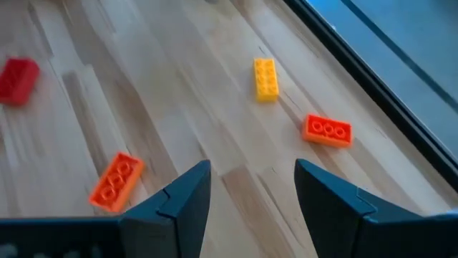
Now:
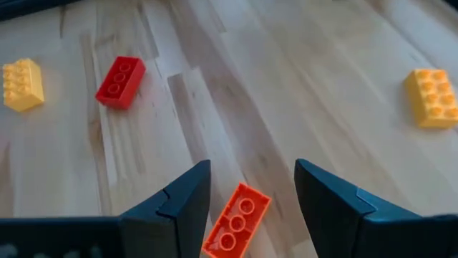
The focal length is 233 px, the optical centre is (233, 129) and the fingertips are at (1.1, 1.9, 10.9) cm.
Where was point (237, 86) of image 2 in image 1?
[125, 80]
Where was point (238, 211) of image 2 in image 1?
[118, 172]
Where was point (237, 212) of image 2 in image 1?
[117, 173]
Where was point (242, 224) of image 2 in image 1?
[120, 181]
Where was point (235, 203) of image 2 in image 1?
[116, 167]
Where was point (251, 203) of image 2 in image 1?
[127, 166]
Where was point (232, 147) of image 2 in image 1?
[119, 129]
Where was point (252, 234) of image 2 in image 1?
[126, 186]
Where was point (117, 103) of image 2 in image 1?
[12, 100]
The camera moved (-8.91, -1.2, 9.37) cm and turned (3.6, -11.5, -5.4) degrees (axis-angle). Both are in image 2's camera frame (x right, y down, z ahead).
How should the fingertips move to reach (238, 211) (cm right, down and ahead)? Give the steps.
Same point in image 1: (118, 172)
Lens distortion: small
With the camera's turn undone = (118, 172) rotated by (-3.6, 11.5, 5.4) degrees = (167, 175)
Disparity in x = 167 − 238 = -71 px
Pixels from centre = 167 − 233 = -66 px
Depth = (focal length × move right − pixels from centre × move ahead) ÷ disparity = (233 × (-8.91) − (-66) × 9.37) ÷ (-71) = (-2076.03 − (-618.42)) ÷ (-71) = -1457.61 ÷ (-71) = 20.5 cm
Right of the camera = (x − centre x) × depth ÷ focal length = (238 − 233) × 20.5 ÷ 233 = 0.4 cm
Down from the camera = (y − centre y) × depth ÷ focal length = (211 − 129) × 20.5 ÷ 233 = 7.2 cm
From the fingertips = (right, down, depth) − fingertips = (0.4, 7.2, 20.5) − (1.1, 1.9, 10.9) = (-0.7, 5.3, 9.6) cm
Would the fingertips close on that exact spot? no
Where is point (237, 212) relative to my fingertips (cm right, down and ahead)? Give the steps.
Same point in image 1: (117, 173)
Lens distortion: small
With the camera's turn undone = (117, 173) rotated by (-3.6, 11.5, 5.4) degrees = (166, 176)
Disparity in x = 166 − 237 = -71 px
Pixels from centre = 166 − 233 = -67 px
Depth = (focal length × move right − pixels from centre × move ahead) ÷ disparity = (233 × (-8.91) − (-67) × 9.37) ÷ (-71) = (-2076.03 − (-627.79)) ÷ (-71) = -1448.24 ÷ (-71) = 20.4 cm
Right of the camera = (x − centre x) × depth ÷ focal length = (237 − 233) × 20.4 ÷ 233 = 0.4 cm
Down from the camera = (y − centre y) × depth ÷ focal length = (212 − 129) × 20.4 ÷ 233 = 7.3 cm
From the fingertips = (right, down, depth) − fingertips = (0.4, 7.3, 20.4) − (1.1, 1.9, 10.9) = (-0.7, 5.4, 9.5) cm
Would the fingertips close on that exact spot? no
